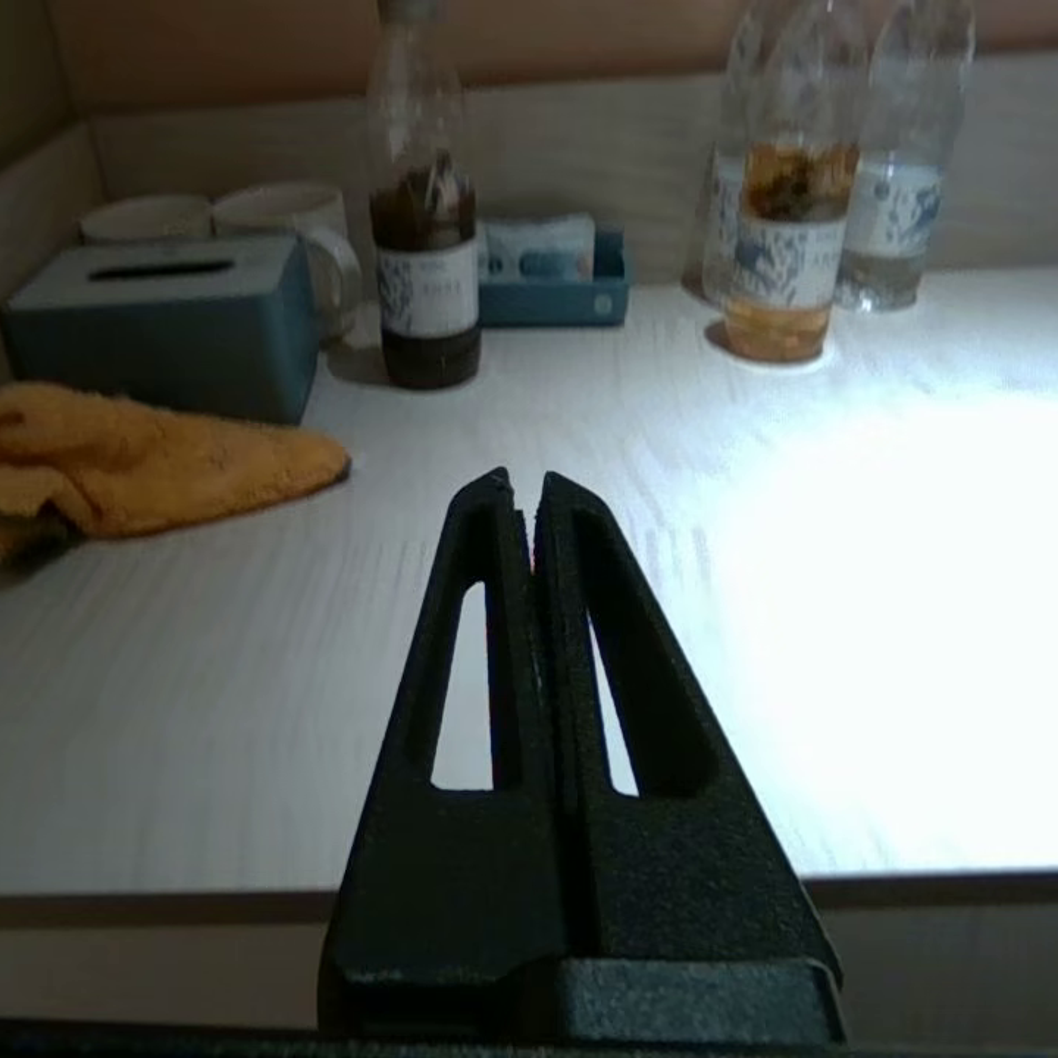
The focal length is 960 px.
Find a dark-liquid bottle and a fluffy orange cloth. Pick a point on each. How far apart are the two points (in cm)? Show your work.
Dark-liquid bottle: pixel (419, 188), depth: about 53.9 cm
Fluffy orange cloth: pixel (119, 468), depth: about 49.3 cm
Offset across the image: about 22.4 cm
Depth offset = 53.9 - 49.3 = 4.6 cm
Total distance = sqrt(offset across the image^2 + depth offset^2) = sqrt(22.4^2 + 4.6^2) = 22.9 cm
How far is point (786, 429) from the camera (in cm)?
54.4
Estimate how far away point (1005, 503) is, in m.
0.471
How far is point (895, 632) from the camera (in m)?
0.400
